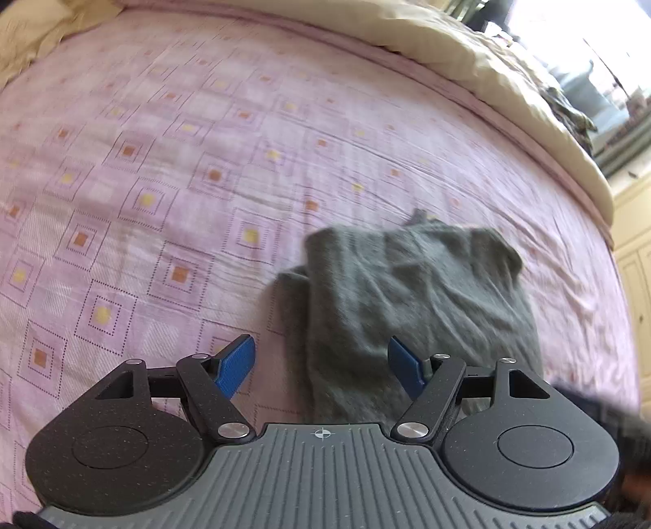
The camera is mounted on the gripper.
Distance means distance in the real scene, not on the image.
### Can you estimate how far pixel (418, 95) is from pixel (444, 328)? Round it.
That's roughly 40 centimetres.

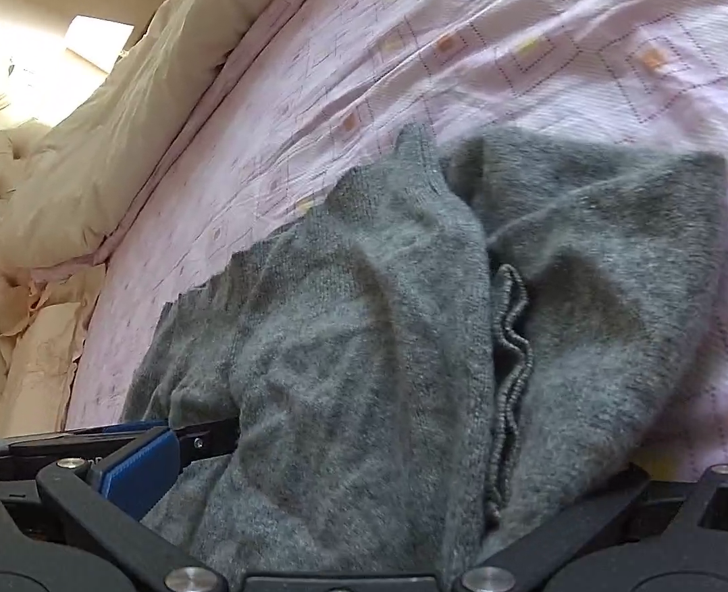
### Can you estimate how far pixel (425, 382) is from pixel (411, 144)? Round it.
That's roughly 11 centimetres.

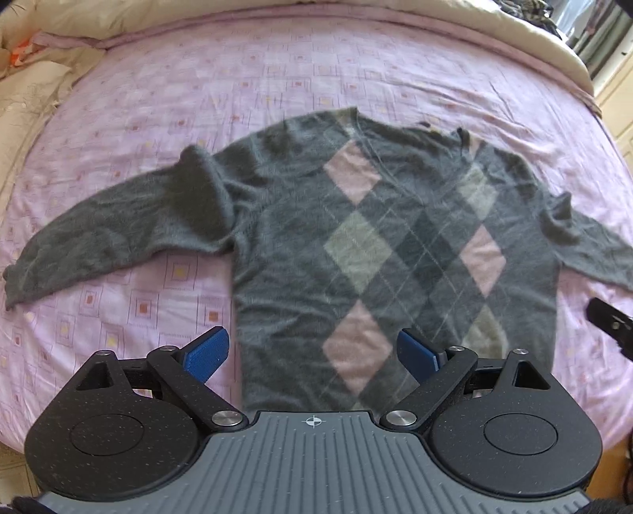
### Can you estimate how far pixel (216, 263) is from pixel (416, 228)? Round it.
That's roughly 21 centimetres.

